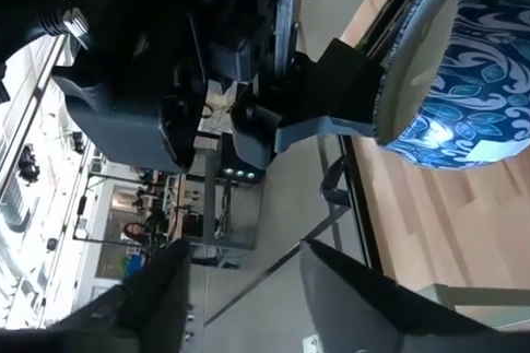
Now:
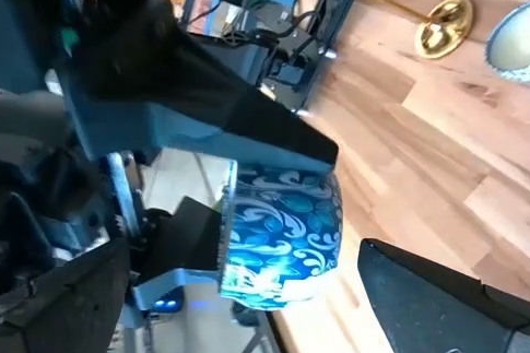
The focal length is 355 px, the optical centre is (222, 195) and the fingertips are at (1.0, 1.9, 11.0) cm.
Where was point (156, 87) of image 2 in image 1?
out of view
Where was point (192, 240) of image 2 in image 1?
[341, 88]
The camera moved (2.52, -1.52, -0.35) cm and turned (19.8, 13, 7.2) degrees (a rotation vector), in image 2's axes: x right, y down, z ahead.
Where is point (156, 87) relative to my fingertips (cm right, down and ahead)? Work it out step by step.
In image 1: out of view, so can't triangulate
Estimated depth ≈ 11.8 cm
Right of the camera = (x − centre x) × depth / focal length = (156 − 222) × 11.8 / 355 = -2.2 cm
Down from the camera = (y − centre y) × depth / focal length = (87 − 195) × 11.8 / 355 = -3.6 cm
From the fingertips = (right, down, depth) − fingertips = (-2.2, -3.6, 11.8) − (1.0, 1.9, 11.0) = (-3.2, -5.5, 0.8) cm
Would closing now pinch that exact spot? no
